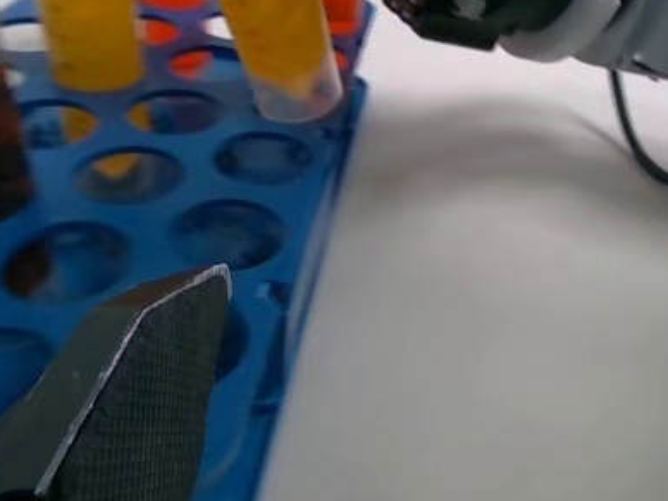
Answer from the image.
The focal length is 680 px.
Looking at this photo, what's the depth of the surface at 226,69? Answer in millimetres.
It's about 254 millimetres away.
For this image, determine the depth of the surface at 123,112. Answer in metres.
It's roughly 0.221 metres from the lens.
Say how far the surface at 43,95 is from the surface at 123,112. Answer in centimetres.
I get 2.7 centimetres.
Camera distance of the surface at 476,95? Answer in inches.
I'd estimate 13.3 inches.
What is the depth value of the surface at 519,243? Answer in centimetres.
25.1 centimetres or so.
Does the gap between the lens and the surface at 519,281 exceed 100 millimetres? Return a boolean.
True
